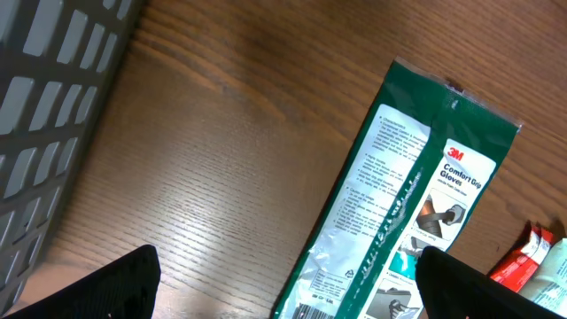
From where the picture was taken, the spot at <42, 79> is about 131 mm away.
Going straight from the spot at <58, 235> to the spot at <214, 235> covers 130 mm.
Measured from the camera, the farther of the spot at <58, 235> and the spot at <97, 277> is the spot at <58, 235>.
The z-distance from the camera to the spot at <214, 235> is 256 mm.
The depth of the spot at <406, 21> is 250 mm.
